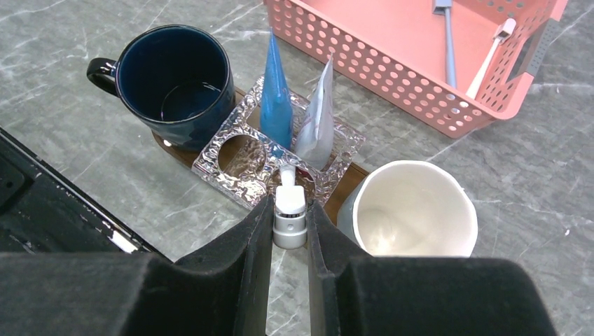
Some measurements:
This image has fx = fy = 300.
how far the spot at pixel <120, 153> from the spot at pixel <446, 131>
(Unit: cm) 37.3 centimeters
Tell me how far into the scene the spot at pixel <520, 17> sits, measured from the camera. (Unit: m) 0.388 meters
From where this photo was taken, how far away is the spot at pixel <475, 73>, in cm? 38.9 centimeters
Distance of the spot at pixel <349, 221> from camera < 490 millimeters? yes
